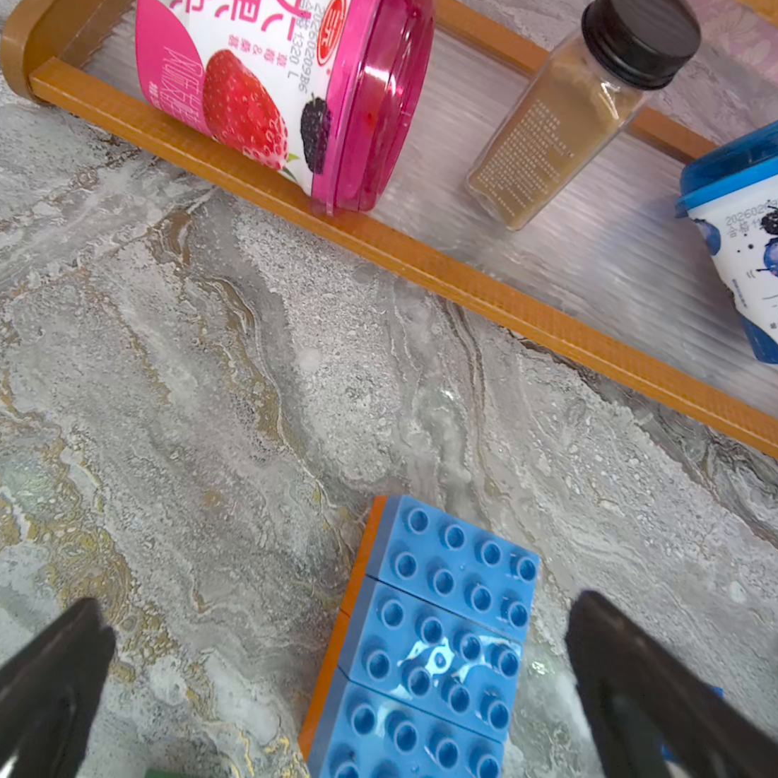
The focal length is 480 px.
Input: Which way should you move, and how far in each direction, so you point directly at the blue slab at pixel [376, 738], in cm?
Output: Right: 1.2 cm; down: 9.7 cm.
Input: Tell me whether the blue block at pixel [437, 555] is left or right of the end effector.
Output: Right.
Input: sideways move needed to align with the spice bottle at pixel [635, 43], in cm?
Output: Right: 10.8 cm.
Input: What advance is still needed to bring the fingertips level with the spice bottle at pixel [635, 43], in cm?
Output: Approximately 13.9 cm.
